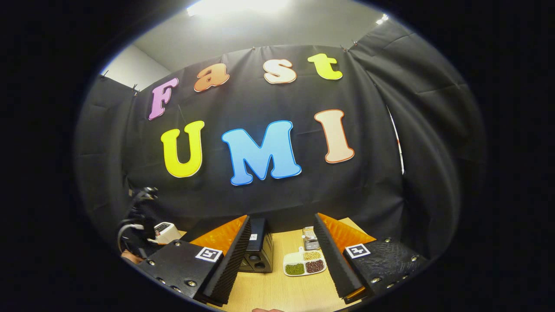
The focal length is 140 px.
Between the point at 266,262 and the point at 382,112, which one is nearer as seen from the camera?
the point at 266,262

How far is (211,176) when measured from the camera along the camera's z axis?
64.2 centimetres

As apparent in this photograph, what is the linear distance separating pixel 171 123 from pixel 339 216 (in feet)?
3.774

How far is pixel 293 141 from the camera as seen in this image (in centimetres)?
66.0

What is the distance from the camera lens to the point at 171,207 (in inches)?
23.82

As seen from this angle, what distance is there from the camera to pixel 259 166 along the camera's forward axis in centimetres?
65.2

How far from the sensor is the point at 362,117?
0.665 metres

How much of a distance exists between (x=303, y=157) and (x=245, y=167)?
0.933 feet

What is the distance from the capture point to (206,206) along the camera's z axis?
0.640m

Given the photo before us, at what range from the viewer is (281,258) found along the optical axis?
43.7 centimetres

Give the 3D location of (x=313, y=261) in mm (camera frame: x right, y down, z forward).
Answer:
(129, 438, 376)

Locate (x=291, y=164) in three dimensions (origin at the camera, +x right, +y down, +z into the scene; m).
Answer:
(0.058, 0.028, 0.658)

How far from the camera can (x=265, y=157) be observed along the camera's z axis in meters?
0.653

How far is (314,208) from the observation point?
66.4 centimetres

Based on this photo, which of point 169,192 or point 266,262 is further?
point 169,192

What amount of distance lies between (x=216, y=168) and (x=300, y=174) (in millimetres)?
415

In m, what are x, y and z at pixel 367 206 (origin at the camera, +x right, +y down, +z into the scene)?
(0.521, 0.317, 0.650)

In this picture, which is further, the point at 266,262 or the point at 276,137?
the point at 276,137

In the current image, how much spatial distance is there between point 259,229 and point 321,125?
60.7 centimetres

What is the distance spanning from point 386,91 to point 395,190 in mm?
697

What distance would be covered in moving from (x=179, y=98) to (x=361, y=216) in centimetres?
136.8
